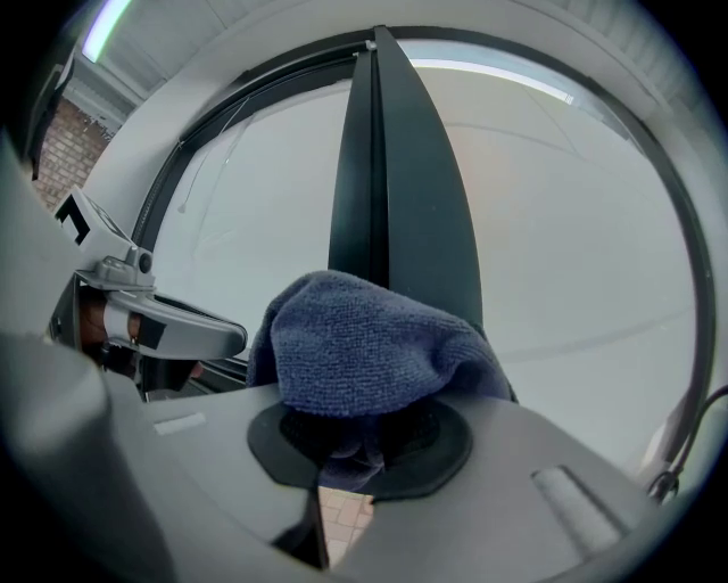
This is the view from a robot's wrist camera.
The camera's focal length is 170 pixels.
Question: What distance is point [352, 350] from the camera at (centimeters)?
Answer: 6.7

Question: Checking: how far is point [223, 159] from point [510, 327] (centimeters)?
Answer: 75.7

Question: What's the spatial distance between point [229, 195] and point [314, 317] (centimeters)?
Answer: 43.5

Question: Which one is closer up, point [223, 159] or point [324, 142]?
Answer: point [324, 142]

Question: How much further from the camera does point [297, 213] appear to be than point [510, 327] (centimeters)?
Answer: 8.6

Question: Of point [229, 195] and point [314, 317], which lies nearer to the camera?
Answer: point [314, 317]

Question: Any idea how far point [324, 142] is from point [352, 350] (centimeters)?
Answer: 38.1

